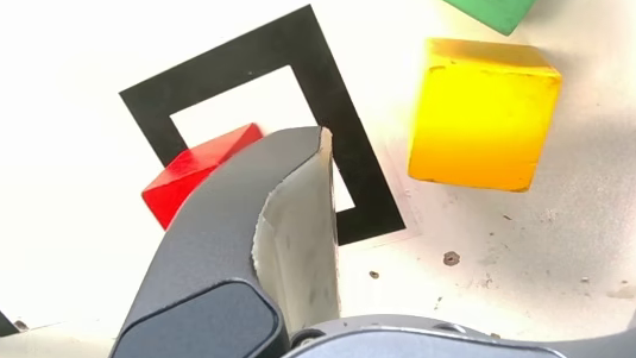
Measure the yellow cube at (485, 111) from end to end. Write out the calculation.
True size ≈ 5.0 cm
Endpoints: (475, 186), (495, 44)
Size in the image = √((495 - 475)² + (186 - 44)²) = 143 px
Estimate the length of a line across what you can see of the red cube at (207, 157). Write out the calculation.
True size ≈ 5.1 cm
Endpoints: (152, 211), (240, 127)
Size in the image = √((240 - 152)² + (211 - 127)²) = 122 px
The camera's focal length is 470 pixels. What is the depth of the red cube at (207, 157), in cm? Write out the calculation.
Distance from the camera = focal length · true size / size in the image = 470 · 5.1 / 122 = 19.6 cm
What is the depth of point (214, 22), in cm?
18.5
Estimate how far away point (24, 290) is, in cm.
28.3
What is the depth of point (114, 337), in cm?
28.9
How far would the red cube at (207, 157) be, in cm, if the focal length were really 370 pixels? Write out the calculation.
Distance from the camera = focal length · true size / size in the image = 370 · 5.1 / 122 = 15.5 cm
